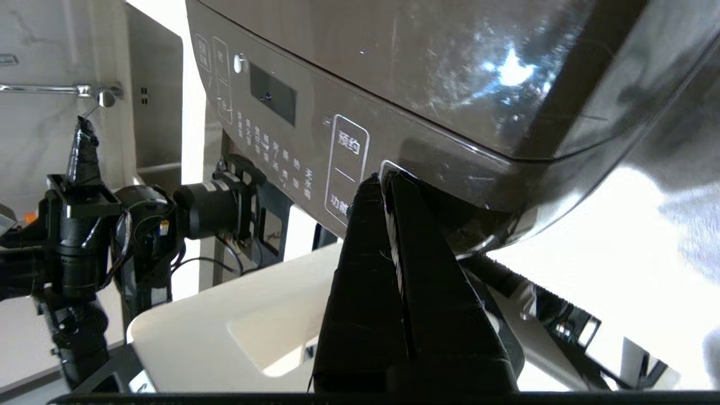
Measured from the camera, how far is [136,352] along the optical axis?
0.247 metres

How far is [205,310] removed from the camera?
0.927 ft
